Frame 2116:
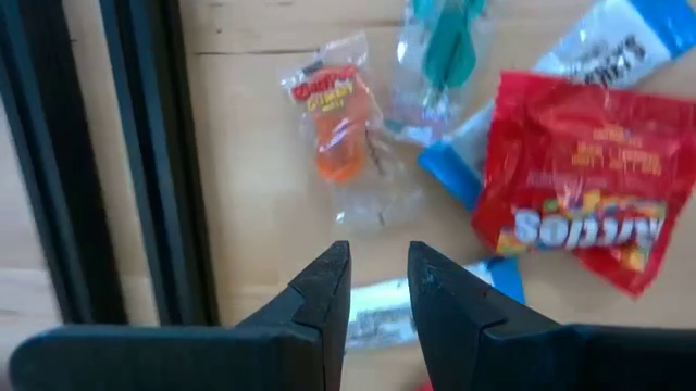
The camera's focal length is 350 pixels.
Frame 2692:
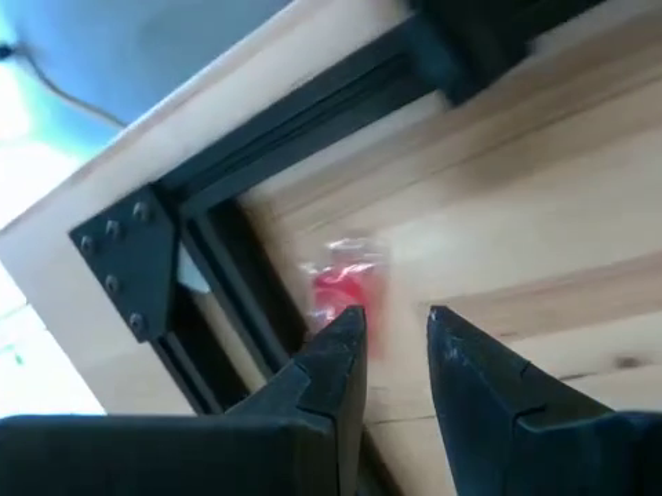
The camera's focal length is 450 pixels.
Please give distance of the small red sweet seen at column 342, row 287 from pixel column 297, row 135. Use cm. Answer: 6.6 cm.
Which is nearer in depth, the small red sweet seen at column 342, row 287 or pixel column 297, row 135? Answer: Pixel column 297, row 135.
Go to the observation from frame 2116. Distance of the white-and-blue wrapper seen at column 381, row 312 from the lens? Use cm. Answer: 15.3 cm.
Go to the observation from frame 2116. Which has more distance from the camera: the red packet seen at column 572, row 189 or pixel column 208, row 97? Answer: Pixel column 208, row 97.
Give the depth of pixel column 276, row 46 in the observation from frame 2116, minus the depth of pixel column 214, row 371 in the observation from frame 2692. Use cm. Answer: -7.7 cm.
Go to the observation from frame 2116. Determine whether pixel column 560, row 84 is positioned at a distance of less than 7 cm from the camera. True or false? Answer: False.
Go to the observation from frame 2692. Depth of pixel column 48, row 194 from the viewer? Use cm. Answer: 23.9 cm.
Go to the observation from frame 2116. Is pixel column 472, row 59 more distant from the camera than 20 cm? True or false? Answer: False.
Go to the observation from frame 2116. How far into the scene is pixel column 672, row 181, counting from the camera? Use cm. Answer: 12.0 cm.
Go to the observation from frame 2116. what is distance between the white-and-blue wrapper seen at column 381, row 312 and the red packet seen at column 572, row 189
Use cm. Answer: 8.9 cm.
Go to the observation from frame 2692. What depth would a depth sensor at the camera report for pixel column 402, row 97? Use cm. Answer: 12.5 cm.
